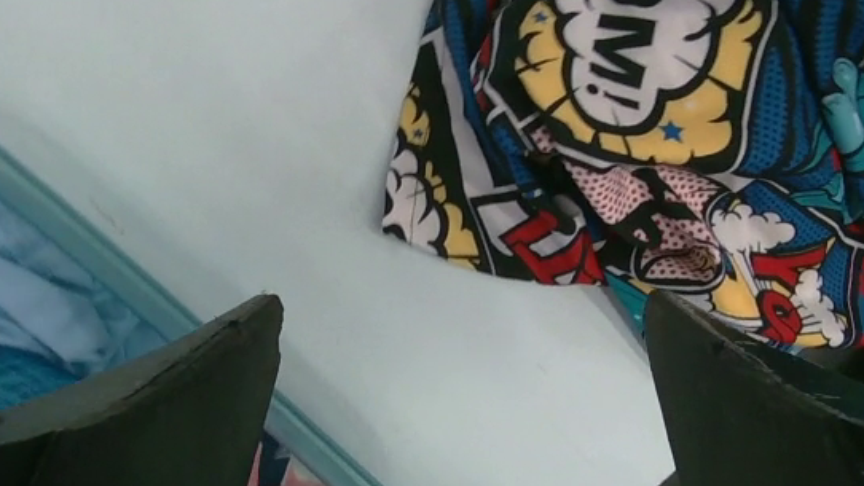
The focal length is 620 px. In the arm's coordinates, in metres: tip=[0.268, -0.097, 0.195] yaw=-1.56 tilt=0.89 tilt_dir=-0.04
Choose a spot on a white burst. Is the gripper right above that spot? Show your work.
White burst: pixel (630, 0)
Going straight down, the gripper lands at: (446, 271)
Offset right in the image: about 0.079 m
Offset up in the image: about 0.118 m
Image right, in the arm's axes = (cos(yaw), sin(yaw)) = (cos(-1.56), sin(-1.56)) = (0.011, -1.000)
Image up, in the arm's axes = (-sin(yaw), cos(yaw)) = (1.000, 0.011)
Move = offset right * image right + offset up * image up = 0.079 * (0.011, -1.000) + 0.118 * (1.000, 0.011) = (0.119, -0.078) m
Goal = tip + move = (0.268, -0.097) + (0.119, -0.078) = (0.387, -0.175) m
Length of the move = sqrt(0.119^2 + (-0.078)^2) = 0.142 m
Lined up (within 0.02 m)? 0.142 >= 0.02, so no
